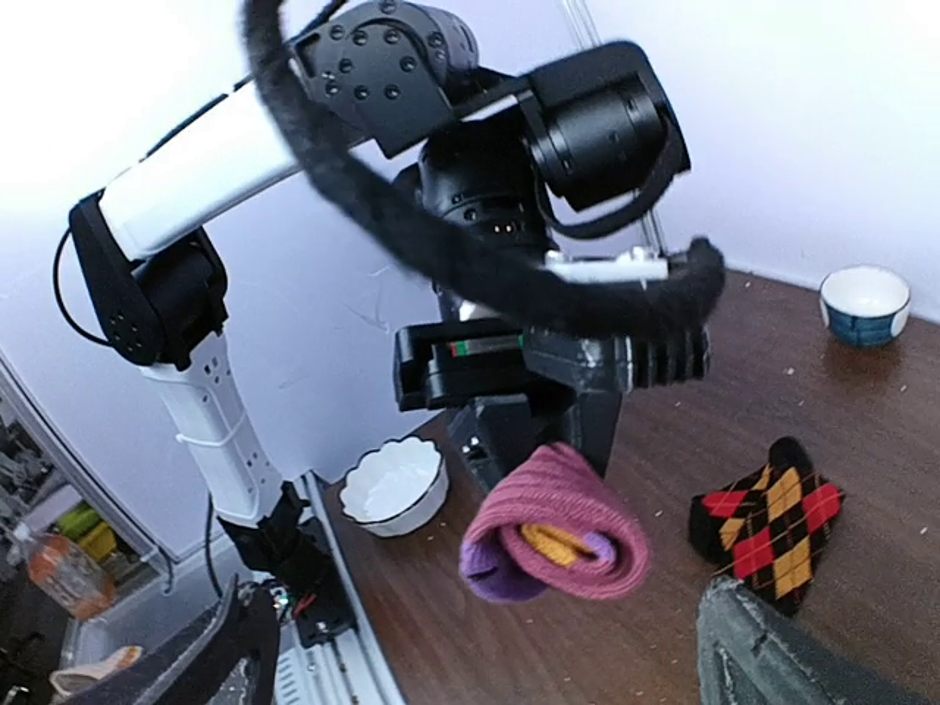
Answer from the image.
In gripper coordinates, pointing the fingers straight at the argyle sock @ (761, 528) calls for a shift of 239 mm to the right and 195 mm down.
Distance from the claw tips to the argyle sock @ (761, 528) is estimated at 371 mm.
